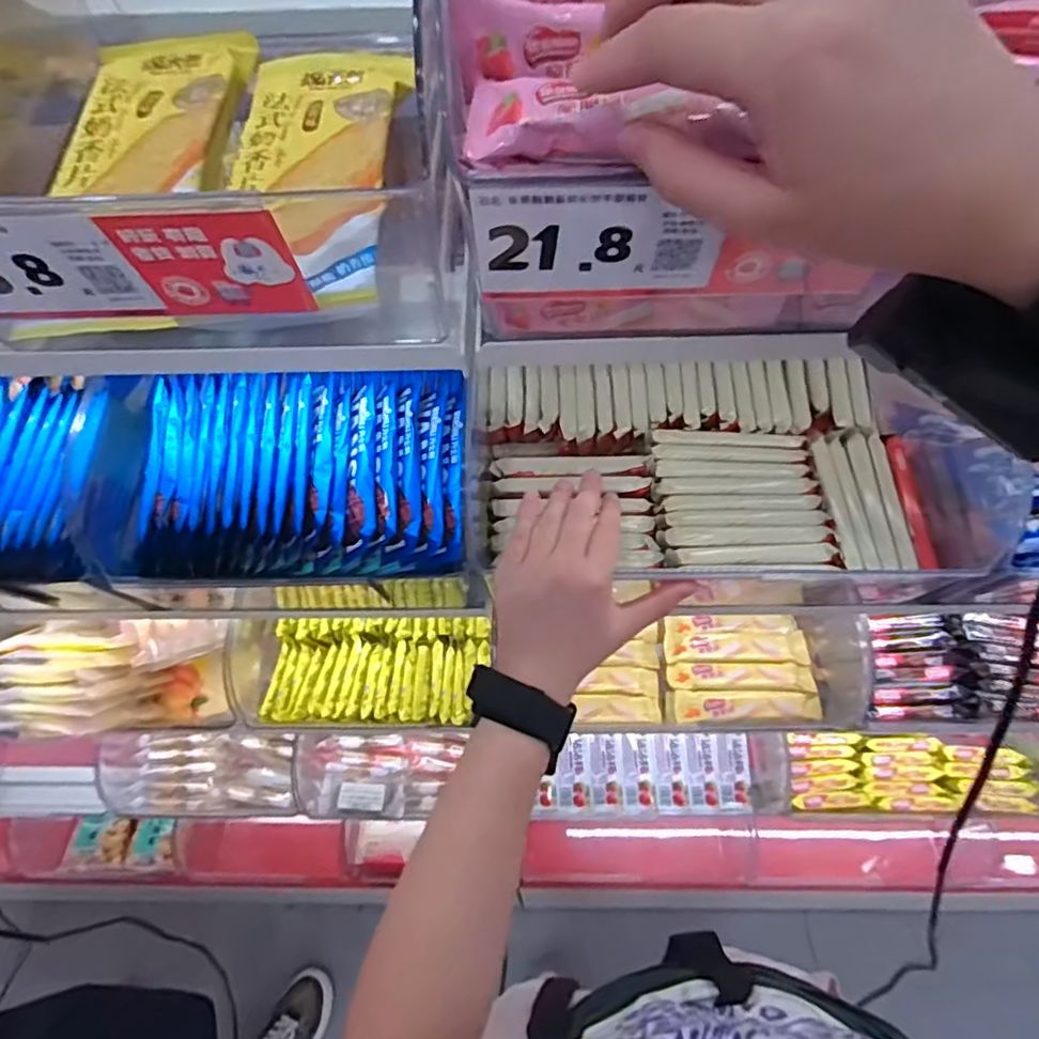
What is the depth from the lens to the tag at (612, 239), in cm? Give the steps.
Edge pixels: (474, 241), (724, 241)
Physical size across the line of sight ≈ 10.1 cm
Size in pixels = 724 - 474 = 250 px
Focal length ≈ 630 px
Distance from the camera = focal length * physical size / size in pixels = 630 * 10.1 / 250 = 25.5 cm
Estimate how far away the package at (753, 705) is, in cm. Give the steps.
Edge pixels: (667, 707), (822, 707)
Physical size across the line of sight ≈ 15.9 cm
Size in pixels = 822 - 667 = 155 px
Distance from the camera = focal length * physical size / size in pixels = 630 * 15.9 / 155 = 64.6 cm
